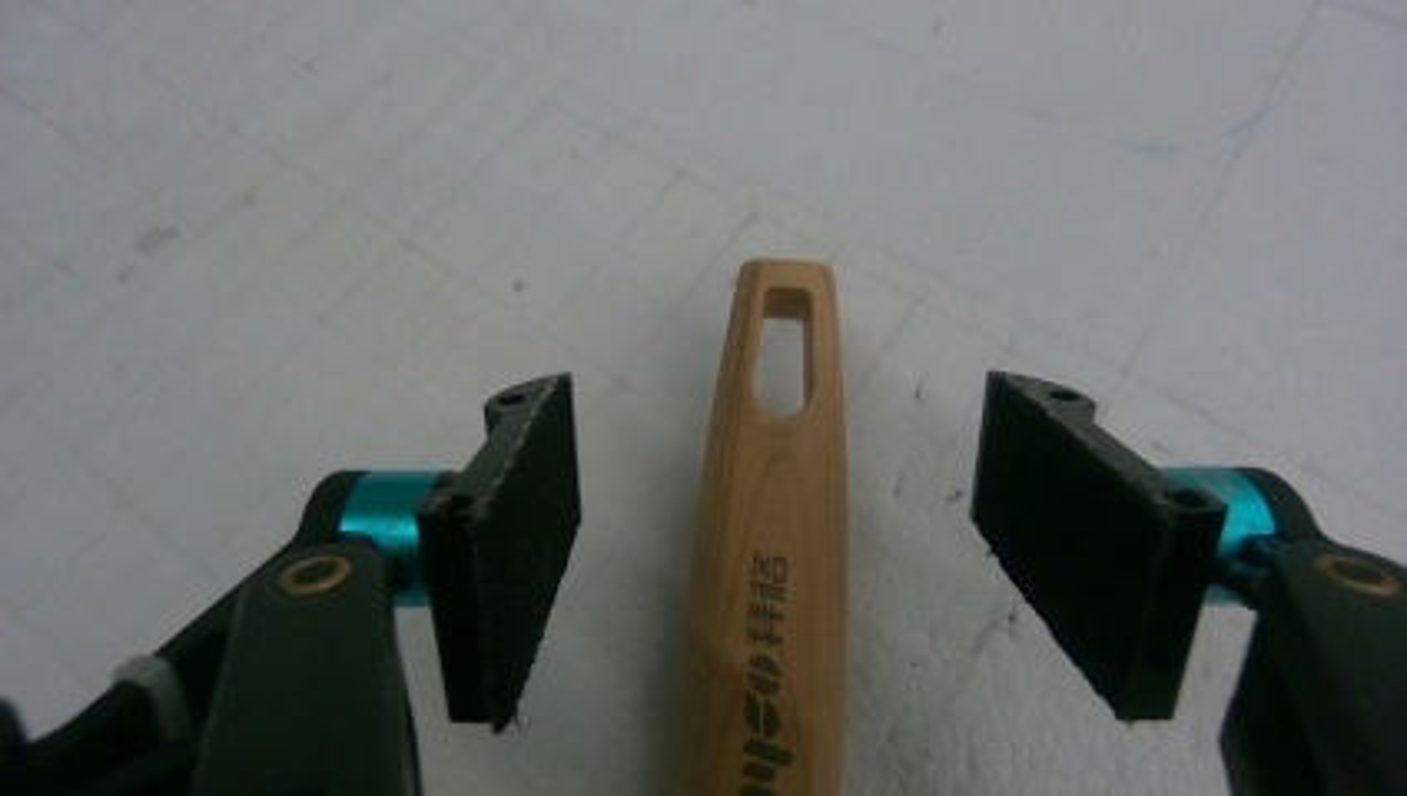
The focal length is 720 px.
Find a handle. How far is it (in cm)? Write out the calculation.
Location: (764, 548)
Edge pixels: (699, 525), (848, 531)
Apparent span = sqrt((848 - 699)^2 + (531 - 525)^2) = 149 px
Physical span: about 2.2 cm
Depth = focal length * physical span / apparent span = 720 * 2.2 / 149 = 10.6 cm
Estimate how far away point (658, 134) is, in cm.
16.5
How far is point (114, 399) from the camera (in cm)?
14.1
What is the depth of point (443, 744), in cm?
11.5
